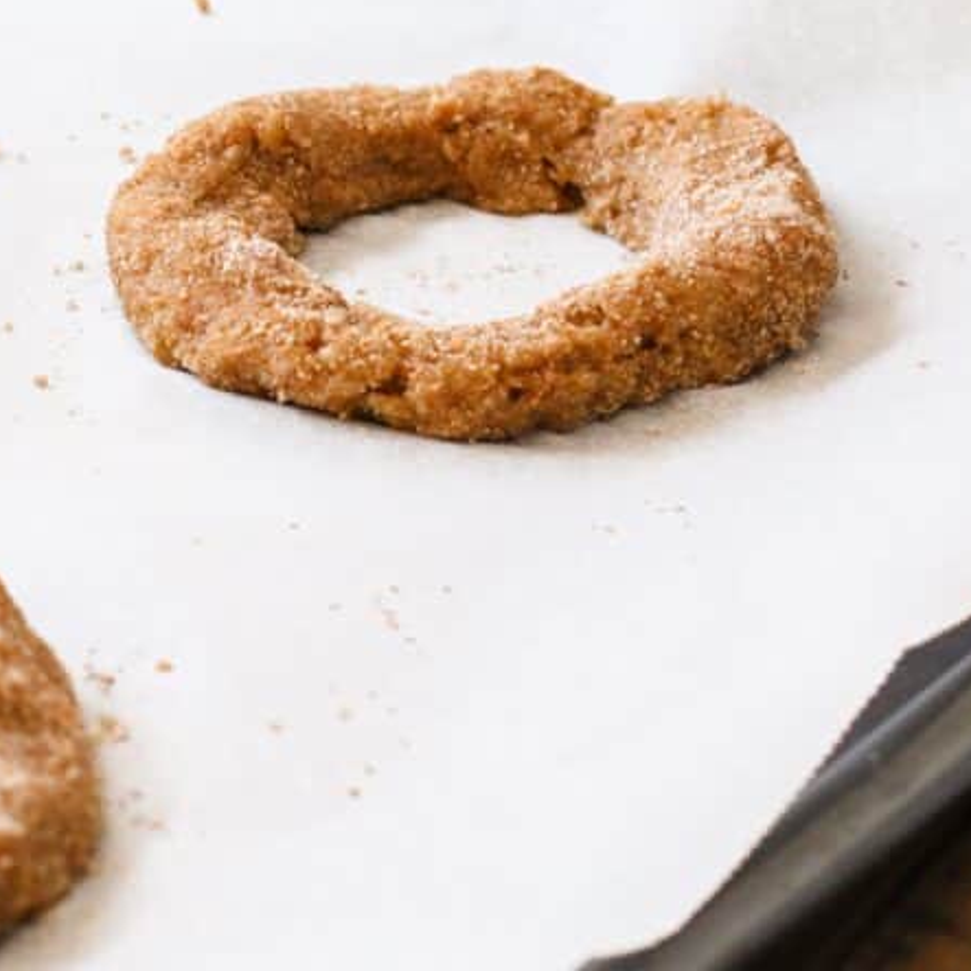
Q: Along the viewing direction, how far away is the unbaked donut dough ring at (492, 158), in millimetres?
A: 570 millimetres
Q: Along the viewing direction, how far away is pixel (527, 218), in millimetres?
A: 573 millimetres
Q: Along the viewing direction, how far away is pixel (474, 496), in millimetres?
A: 516 millimetres
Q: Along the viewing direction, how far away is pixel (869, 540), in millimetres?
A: 501 millimetres
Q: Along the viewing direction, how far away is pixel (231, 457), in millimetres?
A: 524 millimetres
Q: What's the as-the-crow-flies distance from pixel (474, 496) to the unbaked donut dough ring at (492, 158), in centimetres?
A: 6.5 centimetres
